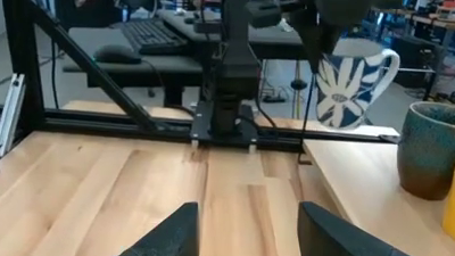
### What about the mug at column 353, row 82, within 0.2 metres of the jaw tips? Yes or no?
no

